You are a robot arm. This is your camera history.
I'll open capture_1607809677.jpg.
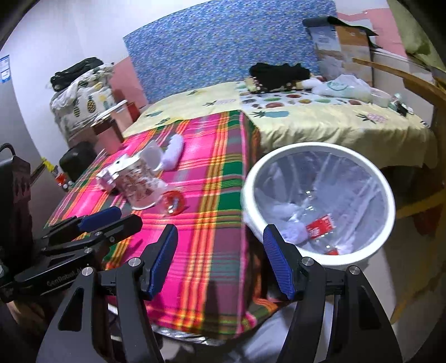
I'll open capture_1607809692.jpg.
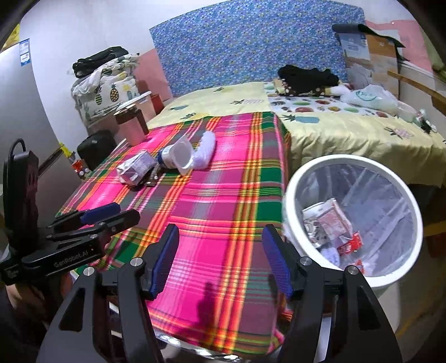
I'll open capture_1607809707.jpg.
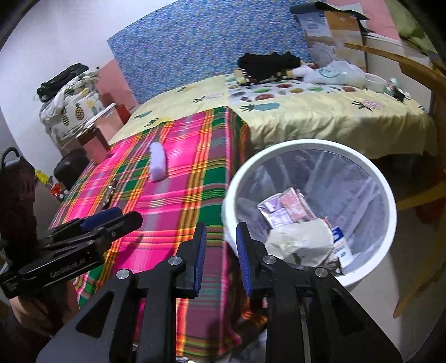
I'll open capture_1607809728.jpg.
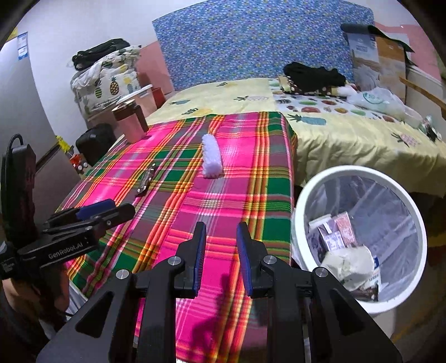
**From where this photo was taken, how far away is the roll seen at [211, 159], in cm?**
Estimated at 28.6 cm.

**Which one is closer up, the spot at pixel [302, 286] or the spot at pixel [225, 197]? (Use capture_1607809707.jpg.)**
The spot at pixel [302, 286] is in front.

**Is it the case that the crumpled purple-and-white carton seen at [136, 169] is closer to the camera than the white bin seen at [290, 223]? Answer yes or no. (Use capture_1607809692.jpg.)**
No

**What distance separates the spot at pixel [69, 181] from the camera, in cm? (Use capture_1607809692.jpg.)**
It's 64.7 cm away.

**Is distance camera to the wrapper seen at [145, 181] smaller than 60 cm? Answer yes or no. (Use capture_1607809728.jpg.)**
Yes

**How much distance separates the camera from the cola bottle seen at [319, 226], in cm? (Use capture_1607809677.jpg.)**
It's 27.7 cm away.

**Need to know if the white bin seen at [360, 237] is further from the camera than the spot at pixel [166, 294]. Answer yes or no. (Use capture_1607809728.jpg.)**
Yes

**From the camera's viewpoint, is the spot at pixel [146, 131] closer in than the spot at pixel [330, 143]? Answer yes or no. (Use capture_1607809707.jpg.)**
No

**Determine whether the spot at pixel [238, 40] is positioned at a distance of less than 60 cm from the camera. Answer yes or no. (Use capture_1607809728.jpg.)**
No

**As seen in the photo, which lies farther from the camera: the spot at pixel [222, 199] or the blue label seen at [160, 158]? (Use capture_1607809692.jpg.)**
the blue label seen at [160, 158]

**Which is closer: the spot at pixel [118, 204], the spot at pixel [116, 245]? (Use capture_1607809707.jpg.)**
Closer: the spot at pixel [116, 245]

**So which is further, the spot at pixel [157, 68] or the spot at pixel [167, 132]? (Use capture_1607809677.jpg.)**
That would be the spot at pixel [157, 68].

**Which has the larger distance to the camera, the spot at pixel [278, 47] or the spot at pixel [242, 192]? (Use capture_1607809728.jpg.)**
The spot at pixel [278, 47] lies farther out.

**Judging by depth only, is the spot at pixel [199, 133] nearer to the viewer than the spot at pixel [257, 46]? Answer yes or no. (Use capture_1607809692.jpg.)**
Yes

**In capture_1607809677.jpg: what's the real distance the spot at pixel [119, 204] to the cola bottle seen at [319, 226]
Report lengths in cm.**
I'd say 39.3 cm.

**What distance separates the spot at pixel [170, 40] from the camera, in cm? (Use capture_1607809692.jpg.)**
Its depth is about 110.0 cm.

